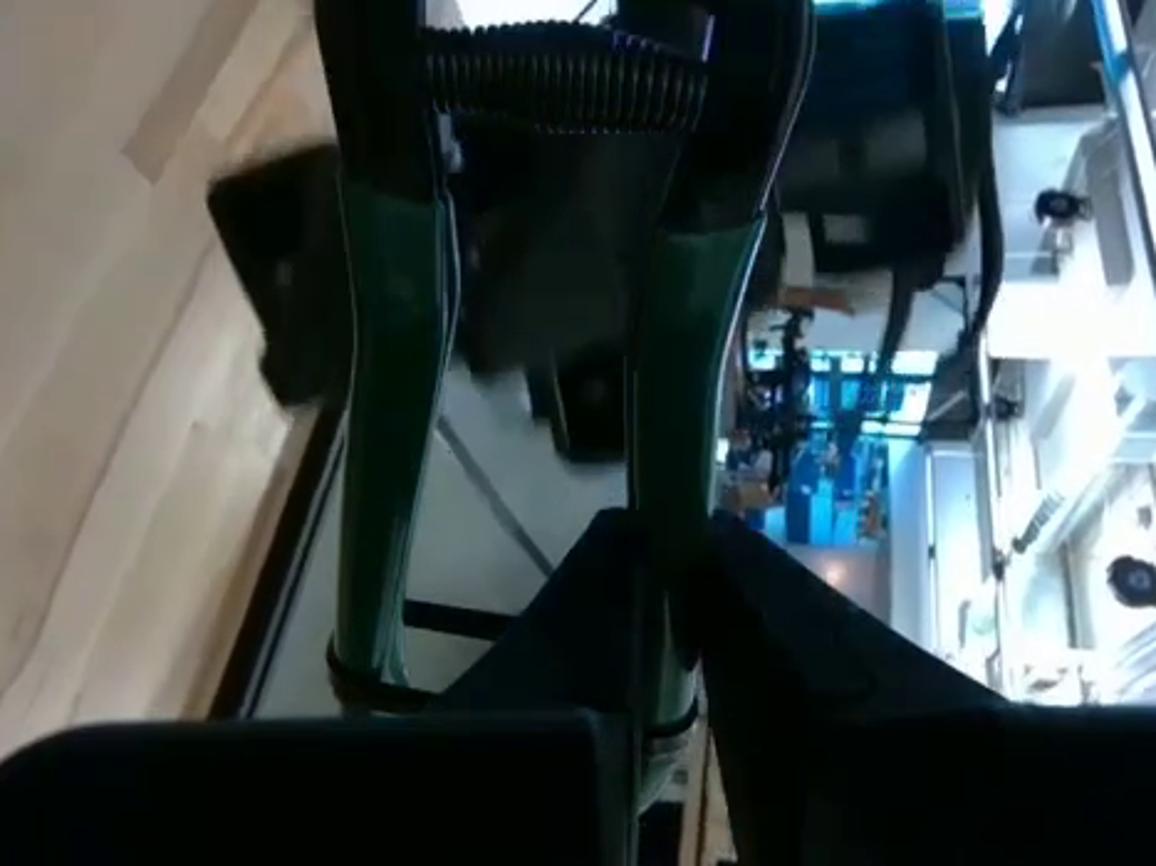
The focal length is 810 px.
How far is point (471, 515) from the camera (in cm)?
283.0
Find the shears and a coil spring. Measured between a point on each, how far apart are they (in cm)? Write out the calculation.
Shears: pixel (674, 384), depth ≈ 9.1 cm
Coil spring: pixel (558, 75), depth ≈ 7.9 cm
Offset across the image ≈ 3.2 cm
Depth offset = 9.1 − 7.9 = 1.2 cm
Total distance = √(offset across the image² + depth offset²) = √(3.2² + 1.2²) = 3.4 cm
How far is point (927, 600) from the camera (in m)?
4.121
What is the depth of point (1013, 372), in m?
4.286
